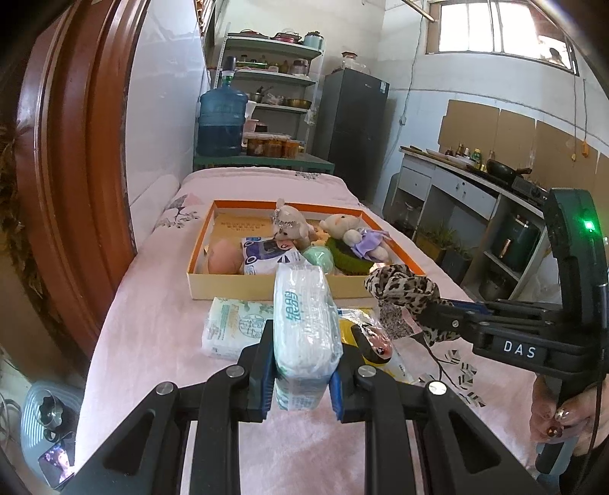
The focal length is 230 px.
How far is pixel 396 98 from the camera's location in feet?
6.454

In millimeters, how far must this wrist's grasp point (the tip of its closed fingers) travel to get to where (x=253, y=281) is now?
115

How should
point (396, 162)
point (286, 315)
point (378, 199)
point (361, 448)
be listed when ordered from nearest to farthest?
point (286, 315) < point (361, 448) < point (396, 162) < point (378, 199)

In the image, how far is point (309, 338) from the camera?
0.268 ft

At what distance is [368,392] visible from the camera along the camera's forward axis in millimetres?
69

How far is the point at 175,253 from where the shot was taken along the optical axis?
0.962 feet

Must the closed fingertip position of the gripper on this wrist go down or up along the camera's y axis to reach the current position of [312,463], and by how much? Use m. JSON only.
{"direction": "down", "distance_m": 0.099}

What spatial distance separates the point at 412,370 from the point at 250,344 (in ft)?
0.519

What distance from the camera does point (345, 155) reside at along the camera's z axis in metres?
2.209

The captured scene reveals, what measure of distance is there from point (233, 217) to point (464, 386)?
1.421 feet

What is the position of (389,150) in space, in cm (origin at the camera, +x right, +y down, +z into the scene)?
(99.0, -130.0, 226.8)

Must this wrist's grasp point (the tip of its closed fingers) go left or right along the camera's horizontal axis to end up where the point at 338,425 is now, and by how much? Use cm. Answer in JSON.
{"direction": "right", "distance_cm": 2.8}

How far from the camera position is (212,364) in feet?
0.567

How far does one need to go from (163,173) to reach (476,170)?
55.49 inches

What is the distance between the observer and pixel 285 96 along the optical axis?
2054 millimetres

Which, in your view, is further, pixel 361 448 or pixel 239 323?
pixel 239 323

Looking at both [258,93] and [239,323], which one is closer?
[239,323]

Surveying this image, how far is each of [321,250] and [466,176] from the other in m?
1.311

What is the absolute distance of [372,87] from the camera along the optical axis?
1.784 metres

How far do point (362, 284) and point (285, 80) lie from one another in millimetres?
2517

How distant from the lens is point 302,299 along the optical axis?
95mm

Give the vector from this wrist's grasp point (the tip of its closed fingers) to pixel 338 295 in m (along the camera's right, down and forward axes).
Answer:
(0.043, 0.000, 0.140)

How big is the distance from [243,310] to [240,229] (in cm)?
21.0

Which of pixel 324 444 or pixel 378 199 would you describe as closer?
pixel 324 444

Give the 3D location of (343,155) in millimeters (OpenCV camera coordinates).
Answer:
(434, -1148, 2202)

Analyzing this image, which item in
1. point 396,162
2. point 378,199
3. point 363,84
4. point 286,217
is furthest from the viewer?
point 378,199

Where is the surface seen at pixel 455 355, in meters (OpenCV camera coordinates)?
(0.179, 0.105, 0.215)
